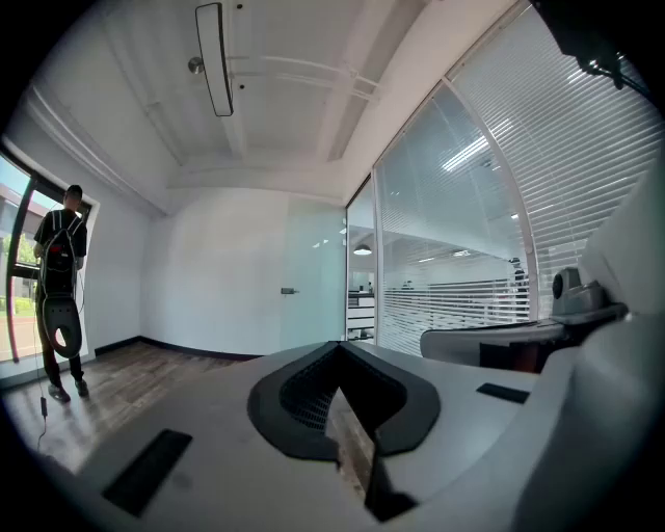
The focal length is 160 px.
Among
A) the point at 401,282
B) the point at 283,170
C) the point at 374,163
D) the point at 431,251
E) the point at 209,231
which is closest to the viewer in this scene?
the point at 431,251

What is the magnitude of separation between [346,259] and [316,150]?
2147 millimetres

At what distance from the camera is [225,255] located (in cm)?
191.1

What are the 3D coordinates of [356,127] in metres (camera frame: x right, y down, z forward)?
(0.343, -2.142, 1.962)

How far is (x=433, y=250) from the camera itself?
0.821 meters

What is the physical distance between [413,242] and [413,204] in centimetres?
27.3

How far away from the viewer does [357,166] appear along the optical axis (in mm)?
1935

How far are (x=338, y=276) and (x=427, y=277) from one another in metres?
1.444

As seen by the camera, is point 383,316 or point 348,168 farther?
point 348,168

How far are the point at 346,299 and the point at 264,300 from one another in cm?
113.1

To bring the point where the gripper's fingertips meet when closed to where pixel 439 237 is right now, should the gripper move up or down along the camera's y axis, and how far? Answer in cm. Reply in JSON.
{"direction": "up", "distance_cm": 21.0}

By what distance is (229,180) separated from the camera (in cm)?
212.6

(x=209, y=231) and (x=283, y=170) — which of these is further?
(x=283, y=170)

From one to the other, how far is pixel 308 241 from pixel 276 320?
1161mm

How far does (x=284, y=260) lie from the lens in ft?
6.590

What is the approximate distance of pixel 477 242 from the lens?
1.835 ft

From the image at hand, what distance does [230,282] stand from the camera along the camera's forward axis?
1.882 m

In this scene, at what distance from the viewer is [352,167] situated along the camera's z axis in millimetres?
2139

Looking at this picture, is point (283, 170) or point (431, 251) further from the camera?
point (283, 170)

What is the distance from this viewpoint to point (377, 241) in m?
1.423

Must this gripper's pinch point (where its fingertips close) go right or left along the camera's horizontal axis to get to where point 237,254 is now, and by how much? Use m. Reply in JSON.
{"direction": "left", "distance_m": 1.344}

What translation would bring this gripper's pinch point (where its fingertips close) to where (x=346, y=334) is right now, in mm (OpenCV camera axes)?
(159, 927, 2014)

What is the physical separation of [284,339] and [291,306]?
0.449 meters

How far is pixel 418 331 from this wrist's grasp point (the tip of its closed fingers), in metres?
0.986

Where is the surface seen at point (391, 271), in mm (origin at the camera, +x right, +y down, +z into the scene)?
(450, 52, 1212)

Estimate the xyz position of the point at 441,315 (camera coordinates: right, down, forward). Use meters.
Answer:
(0.571, 0.270, 0.731)

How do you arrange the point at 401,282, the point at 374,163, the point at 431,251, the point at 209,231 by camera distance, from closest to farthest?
the point at 431,251, the point at 401,282, the point at 374,163, the point at 209,231
